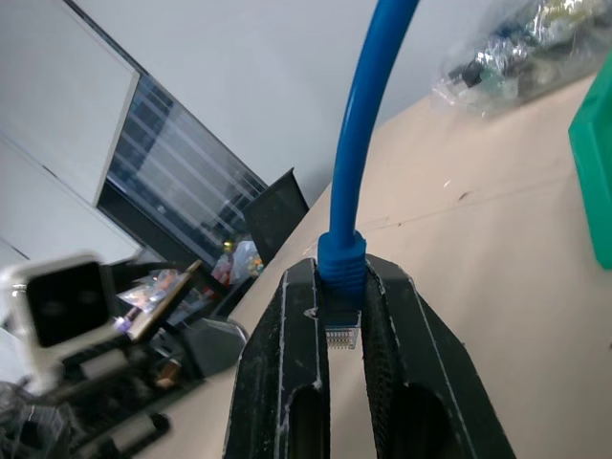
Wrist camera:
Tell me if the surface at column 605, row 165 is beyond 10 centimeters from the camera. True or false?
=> True
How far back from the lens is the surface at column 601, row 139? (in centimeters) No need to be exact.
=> That's 18 centimeters.
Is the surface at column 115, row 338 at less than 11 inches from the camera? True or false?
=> True
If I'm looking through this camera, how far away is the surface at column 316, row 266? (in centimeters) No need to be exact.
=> It's 9 centimeters away.
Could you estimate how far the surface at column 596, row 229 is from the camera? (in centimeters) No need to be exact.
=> It's roughly 18 centimeters from the lens.
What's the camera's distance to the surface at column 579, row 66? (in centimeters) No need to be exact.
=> Maybe 34 centimeters.
